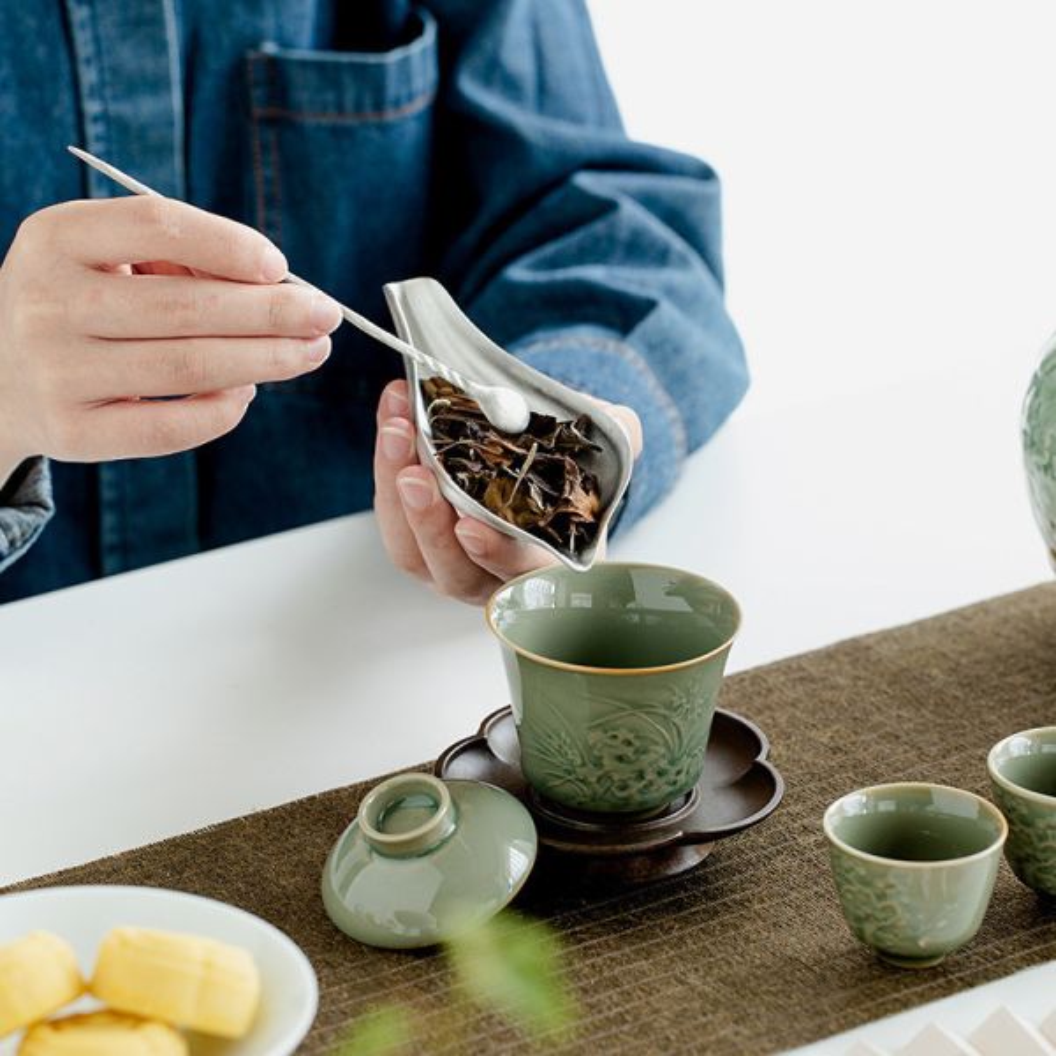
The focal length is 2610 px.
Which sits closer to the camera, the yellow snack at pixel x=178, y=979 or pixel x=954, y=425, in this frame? The yellow snack at pixel x=178, y=979
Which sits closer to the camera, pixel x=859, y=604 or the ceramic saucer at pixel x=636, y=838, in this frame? The ceramic saucer at pixel x=636, y=838
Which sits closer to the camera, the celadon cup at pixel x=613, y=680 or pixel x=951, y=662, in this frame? The celadon cup at pixel x=613, y=680
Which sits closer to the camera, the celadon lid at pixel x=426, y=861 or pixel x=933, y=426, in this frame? The celadon lid at pixel x=426, y=861
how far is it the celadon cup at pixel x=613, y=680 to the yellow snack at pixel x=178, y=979 18.8 cm
